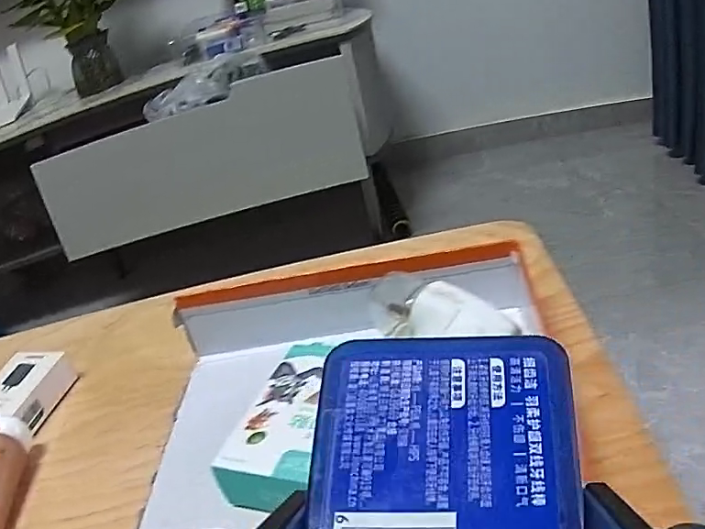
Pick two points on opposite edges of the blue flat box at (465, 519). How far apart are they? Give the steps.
True size: about 4.9 cm
Edges: (307, 525), (582, 516)
Size in pixels = sqrt((582 - 307)^2 + (525 - 516)^2) = 275 px
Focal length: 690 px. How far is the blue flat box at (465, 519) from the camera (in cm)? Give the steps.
Distance = focal length * true size / size in pixels = 690 * 4.9 / 275 = 12.3 cm
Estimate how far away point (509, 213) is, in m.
1.421
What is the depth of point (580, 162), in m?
1.589
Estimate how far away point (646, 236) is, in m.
1.271
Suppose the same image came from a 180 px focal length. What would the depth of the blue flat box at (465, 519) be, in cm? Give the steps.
Distance = focal length * true size / size in pixels = 180 * 4.9 / 275 = 3.2 cm
